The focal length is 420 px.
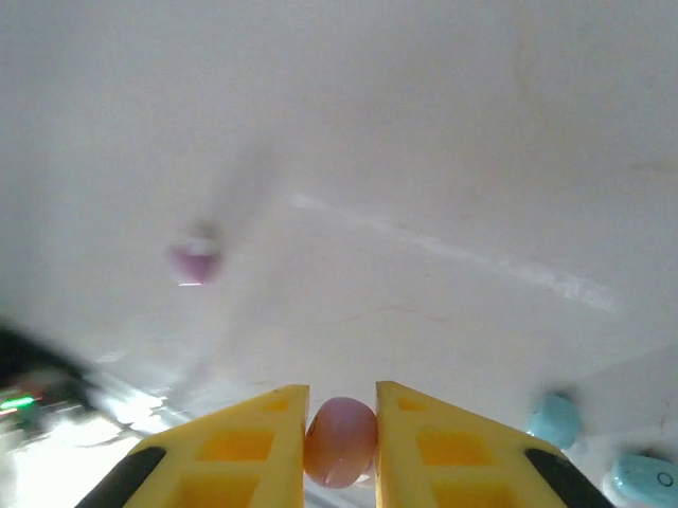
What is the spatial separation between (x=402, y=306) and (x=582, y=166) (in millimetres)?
78

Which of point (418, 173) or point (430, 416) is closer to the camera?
point (430, 416)

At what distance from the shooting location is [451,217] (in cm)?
13.8

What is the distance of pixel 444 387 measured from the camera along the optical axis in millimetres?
172

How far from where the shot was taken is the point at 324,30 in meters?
0.127

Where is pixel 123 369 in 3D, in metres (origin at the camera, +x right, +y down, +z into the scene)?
(-0.143, 0.079, 0.278)

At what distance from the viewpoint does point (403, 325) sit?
166mm

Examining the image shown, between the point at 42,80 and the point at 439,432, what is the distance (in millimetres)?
219

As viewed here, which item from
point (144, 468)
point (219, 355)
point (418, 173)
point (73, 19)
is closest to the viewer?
point (144, 468)

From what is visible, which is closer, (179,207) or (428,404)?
(428,404)

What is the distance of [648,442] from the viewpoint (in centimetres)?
14.5

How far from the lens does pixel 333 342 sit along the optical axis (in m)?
0.186

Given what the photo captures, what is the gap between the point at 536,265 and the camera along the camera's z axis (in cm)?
13.4

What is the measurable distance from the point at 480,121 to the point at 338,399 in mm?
88

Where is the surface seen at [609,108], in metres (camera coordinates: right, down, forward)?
(0.072, -0.038, 0.107)

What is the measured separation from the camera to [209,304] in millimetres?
209

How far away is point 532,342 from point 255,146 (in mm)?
123
